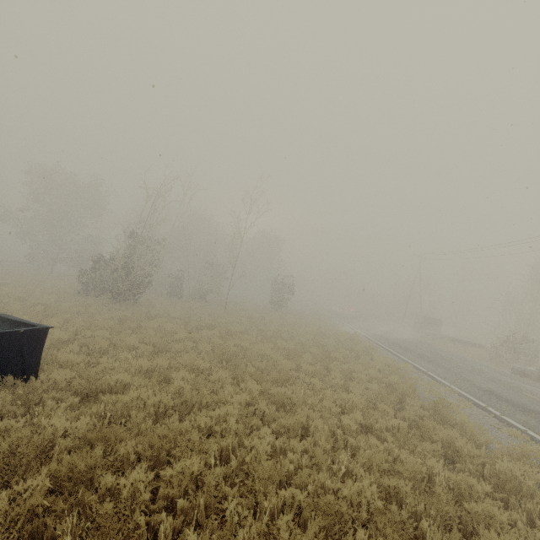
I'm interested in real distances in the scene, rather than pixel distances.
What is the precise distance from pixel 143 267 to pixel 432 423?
61.8 feet

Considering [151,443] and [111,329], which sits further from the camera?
[111,329]

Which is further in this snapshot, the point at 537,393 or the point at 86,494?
the point at 537,393

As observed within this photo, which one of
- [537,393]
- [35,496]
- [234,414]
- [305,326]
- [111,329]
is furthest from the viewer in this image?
[305,326]

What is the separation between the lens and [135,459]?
4523 mm

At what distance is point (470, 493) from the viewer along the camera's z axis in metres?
5.02

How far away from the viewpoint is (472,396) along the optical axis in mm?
11094

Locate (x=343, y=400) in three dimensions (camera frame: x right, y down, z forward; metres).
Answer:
(2.34, 4.13, 8.55)

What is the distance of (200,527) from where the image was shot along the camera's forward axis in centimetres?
386

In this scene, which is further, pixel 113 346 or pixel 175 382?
pixel 113 346

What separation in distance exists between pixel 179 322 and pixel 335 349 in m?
9.39

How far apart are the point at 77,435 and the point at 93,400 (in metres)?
2.05

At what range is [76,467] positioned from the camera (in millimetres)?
4121

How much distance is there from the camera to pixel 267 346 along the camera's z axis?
13773 mm

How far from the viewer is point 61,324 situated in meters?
11.7

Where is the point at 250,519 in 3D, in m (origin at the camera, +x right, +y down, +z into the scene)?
(-0.28, 3.57, 3.87)

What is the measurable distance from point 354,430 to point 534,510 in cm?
325

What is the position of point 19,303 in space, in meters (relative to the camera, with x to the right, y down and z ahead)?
(-12.78, 1.70, 13.80)

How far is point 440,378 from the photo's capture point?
13336 millimetres

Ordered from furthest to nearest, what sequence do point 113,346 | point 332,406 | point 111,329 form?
point 111,329 → point 113,346 → point 332,406
